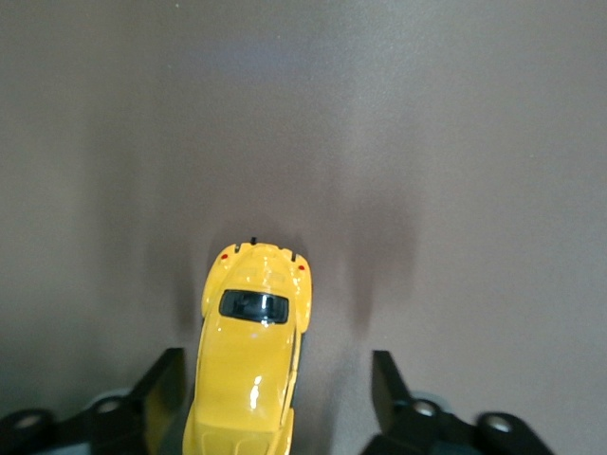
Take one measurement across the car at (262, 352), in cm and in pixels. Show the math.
Real span ≈ 3.9 cm
Edge pixels: (200, 344), (299, 357)
Span in pixels = sqrt((299 - 200)^2 + (357 - 344)^2) = 100 px
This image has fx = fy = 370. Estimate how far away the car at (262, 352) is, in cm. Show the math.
Depth = focal length * real span / span in pixels = 370 * 3.9 / 100 = 14.4 cm
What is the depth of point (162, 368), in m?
0.132
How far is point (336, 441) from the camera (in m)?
0.178
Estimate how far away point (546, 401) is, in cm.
18.0
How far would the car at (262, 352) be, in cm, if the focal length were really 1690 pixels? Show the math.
Depth = focal length * real span / span in pixels = 1690 * 3.9 / 100 = 65.9 cm
